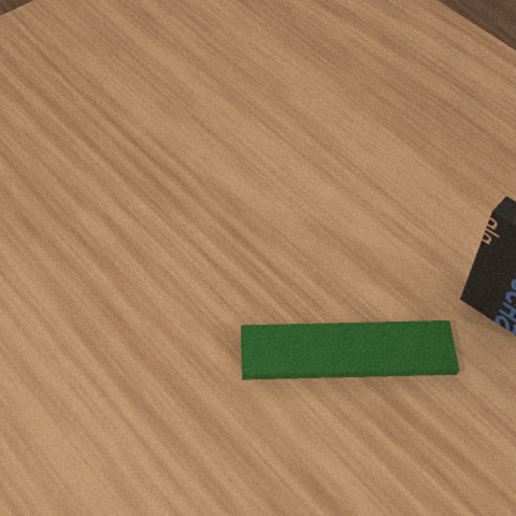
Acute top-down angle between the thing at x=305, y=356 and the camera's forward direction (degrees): 87 deg
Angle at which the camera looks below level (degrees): 54 deg
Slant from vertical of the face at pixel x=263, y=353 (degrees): 90 deg
